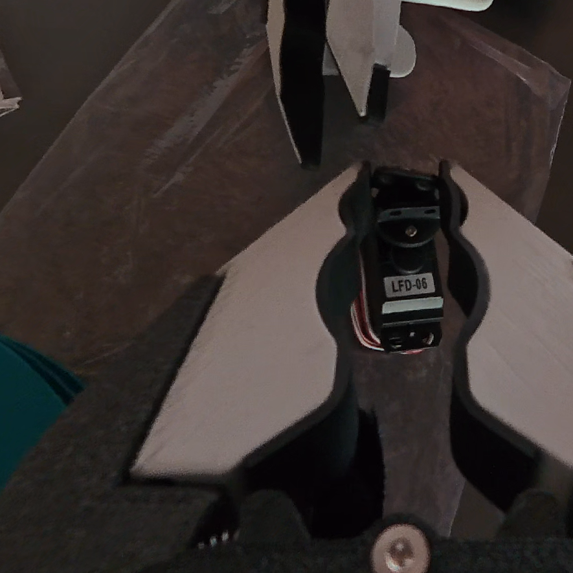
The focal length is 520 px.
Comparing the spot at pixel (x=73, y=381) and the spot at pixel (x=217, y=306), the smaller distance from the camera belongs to the spot at pixel (x=217, y=306).
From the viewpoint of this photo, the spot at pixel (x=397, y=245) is 0.150 metres away.
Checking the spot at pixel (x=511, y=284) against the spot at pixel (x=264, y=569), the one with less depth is the spot at pixel (x=264, y=569).
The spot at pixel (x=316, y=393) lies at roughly 0.076 metres from the camera.
